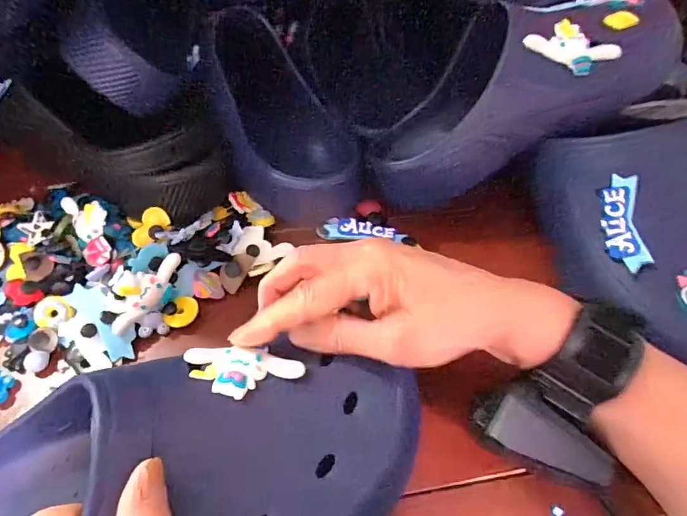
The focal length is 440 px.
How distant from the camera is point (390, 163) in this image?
0.373 meters

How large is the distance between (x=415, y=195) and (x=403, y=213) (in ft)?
0.060

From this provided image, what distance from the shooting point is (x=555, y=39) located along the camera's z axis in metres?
0.307

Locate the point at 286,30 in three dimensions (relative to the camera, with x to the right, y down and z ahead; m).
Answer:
(-0.049, -0.196, 0.381)

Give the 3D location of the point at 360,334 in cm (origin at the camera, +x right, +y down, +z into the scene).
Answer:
(0.9, 3.9, 22.4)

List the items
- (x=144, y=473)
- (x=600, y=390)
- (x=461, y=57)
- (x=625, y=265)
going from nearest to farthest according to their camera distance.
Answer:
(x=144, y=473)
(x=600, y=390)
(x=625, y=265)
(x=461, y=57)

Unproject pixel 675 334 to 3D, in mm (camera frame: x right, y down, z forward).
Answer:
(196, 45, 261)

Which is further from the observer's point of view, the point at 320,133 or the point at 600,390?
the point at 320,133

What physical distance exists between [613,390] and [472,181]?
18.8 cm

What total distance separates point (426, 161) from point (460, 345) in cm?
18.8

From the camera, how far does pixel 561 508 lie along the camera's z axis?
243mm

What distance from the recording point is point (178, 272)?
33.0cm

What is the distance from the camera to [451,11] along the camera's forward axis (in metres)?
0.365

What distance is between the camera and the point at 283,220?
38.2 centimetres

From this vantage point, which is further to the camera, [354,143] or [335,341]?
[354,143]

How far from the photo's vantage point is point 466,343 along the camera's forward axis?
0.727ft

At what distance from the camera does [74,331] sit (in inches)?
11.86

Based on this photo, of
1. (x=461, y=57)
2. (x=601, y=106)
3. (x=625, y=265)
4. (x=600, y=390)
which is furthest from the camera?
(x=461, y=57)

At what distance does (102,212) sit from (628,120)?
39.1 centimetres

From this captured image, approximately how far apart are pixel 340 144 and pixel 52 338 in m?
0.262

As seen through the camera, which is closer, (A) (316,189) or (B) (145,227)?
(B) (145,227)

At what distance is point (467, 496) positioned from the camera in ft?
0.831

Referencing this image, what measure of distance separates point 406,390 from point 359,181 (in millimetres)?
197
